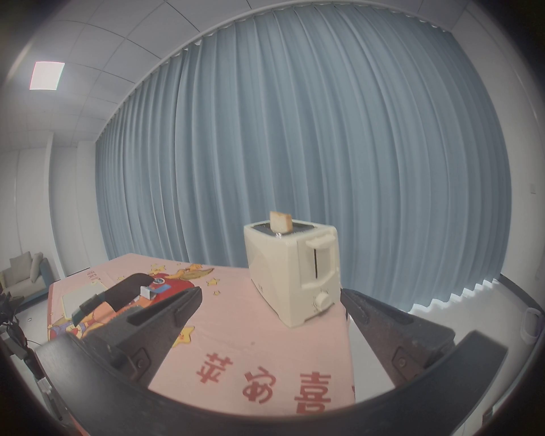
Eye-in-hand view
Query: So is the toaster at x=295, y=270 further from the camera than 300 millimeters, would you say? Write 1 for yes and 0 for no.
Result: 0
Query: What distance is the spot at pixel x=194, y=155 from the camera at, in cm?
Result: It's about 100.9 centimeters away.
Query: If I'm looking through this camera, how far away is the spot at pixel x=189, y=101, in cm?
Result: The spot at pixel x=189, y=101 sits about 98.7 centimeters away.
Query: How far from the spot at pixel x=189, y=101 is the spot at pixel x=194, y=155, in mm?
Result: I get 574 millimeters.
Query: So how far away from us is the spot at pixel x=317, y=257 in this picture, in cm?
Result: 23.1 centimeters from the camera.
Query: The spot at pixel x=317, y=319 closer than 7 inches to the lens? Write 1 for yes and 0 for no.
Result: 0
